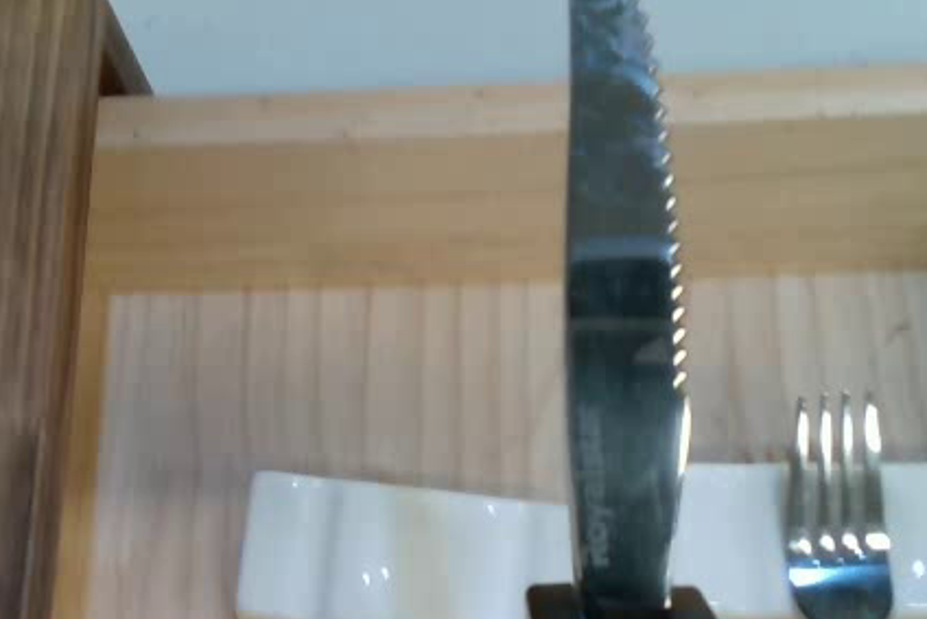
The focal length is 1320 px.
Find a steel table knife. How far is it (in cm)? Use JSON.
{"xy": [622, 307], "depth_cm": 16.4}
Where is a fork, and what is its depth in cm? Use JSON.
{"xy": [831, 512], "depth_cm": 36.5}
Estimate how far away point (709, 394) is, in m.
0.405
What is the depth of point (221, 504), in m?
0.411
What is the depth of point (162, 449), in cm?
41.9
